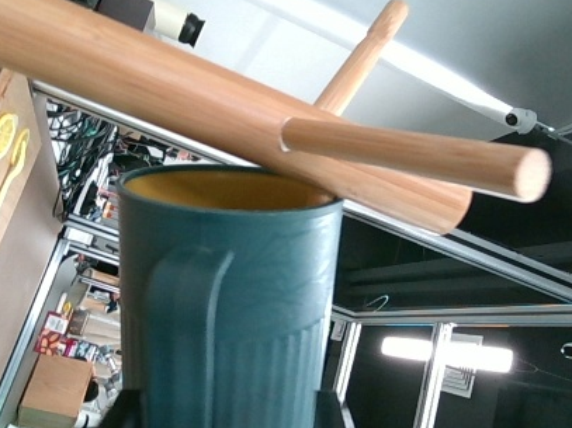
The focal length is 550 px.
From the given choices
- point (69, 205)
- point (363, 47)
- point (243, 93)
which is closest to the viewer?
point (243, 93)

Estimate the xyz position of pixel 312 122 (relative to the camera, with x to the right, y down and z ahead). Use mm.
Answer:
(7, -26, 154)

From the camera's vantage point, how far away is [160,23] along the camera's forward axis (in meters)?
1.141

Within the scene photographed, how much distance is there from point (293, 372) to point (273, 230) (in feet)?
0.141

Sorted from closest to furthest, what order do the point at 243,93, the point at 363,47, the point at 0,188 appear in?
the point at 243,93
the point at 363,47
the point at 0,188

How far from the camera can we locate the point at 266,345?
0.145 metres

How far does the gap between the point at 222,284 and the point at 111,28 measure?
7.8 cm

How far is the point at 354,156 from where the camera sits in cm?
13.9

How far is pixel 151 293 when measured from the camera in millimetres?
135

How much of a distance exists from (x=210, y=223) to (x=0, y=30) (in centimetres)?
7.7

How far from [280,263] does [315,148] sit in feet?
0.112

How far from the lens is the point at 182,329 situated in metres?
0.133

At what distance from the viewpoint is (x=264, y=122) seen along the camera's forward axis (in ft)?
0.527

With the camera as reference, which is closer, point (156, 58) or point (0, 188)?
point (156, 58)

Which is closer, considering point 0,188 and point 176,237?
point 176,237

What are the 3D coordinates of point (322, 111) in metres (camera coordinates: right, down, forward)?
(0.011, -0.031, 0.168)

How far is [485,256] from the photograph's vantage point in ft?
3.238

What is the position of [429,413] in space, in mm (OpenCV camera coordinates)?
(406, 568, 1562)

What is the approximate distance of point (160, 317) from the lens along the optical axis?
13.4 centimetres

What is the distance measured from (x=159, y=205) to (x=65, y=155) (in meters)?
1.351

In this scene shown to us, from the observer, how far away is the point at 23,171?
85.3 cm

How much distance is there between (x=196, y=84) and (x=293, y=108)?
1.18 inches
